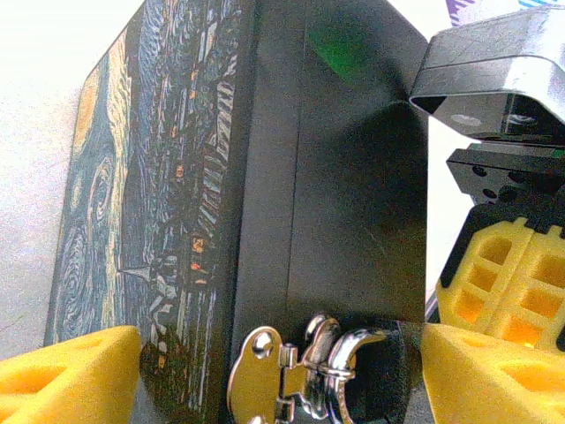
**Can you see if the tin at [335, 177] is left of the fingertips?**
no

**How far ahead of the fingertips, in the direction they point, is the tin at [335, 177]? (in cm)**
Looks like 1.7 centimeters.

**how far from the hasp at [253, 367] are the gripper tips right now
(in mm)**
Looks like 23 millimeters.

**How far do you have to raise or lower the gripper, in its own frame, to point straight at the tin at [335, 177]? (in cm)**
Go 4.1 centimeters up.

